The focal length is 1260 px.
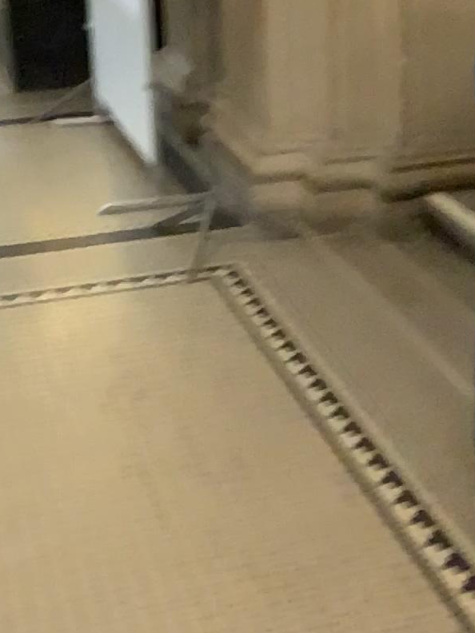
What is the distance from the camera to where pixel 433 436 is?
298 cm

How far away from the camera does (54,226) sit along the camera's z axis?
4376 millimetres

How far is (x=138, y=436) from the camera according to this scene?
305 centimetres

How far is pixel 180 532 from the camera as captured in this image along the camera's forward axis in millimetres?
2670

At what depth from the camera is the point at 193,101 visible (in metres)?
4.65

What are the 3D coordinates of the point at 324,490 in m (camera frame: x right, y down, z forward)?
(0.19, 0.38, 2.81)

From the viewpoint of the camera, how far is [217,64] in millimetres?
4664

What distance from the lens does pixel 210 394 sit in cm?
324

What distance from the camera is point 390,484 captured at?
283 centimetres

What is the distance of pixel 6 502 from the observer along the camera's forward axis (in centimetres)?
279

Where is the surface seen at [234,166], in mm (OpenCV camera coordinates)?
(-10, -532, 4456)
